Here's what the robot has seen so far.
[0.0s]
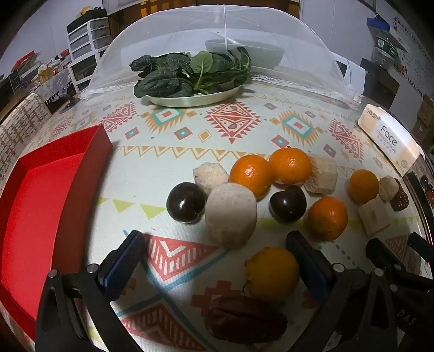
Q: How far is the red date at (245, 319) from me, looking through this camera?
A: 2.5 inches.
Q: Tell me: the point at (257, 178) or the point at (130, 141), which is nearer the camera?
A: The point at (257, 178).
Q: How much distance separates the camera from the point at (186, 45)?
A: 13.1 inches.
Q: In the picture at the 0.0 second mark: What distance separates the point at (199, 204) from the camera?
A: 4.4 inches.
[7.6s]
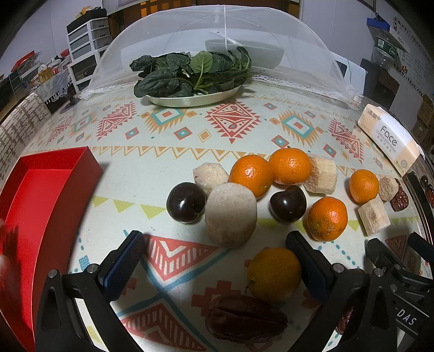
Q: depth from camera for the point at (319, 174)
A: 4.5 inches.
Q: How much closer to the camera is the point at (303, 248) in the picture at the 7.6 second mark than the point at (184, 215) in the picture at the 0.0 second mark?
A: 1.0 inches.
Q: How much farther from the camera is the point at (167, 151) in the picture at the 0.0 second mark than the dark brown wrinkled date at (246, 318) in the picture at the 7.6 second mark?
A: 4.0 inches.
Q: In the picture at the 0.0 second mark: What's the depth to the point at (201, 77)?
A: 8.1 inches.
